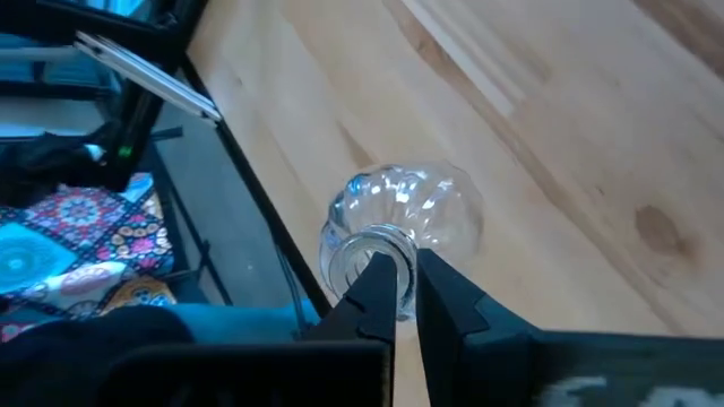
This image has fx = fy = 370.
Could you work out the distance between the surface at <382, 204> and the surface at <272, 84>? I need it in cm.
Answer:
About 28.1 centimetres.
i need the depth for the surface at <272, 84>
I need it in cm.
Answer:
Estimated at 37.0 centimetres.
Is the surface at <197, 241> further away from the camera than the surface at <101, 294>?
Answer:
Yep.
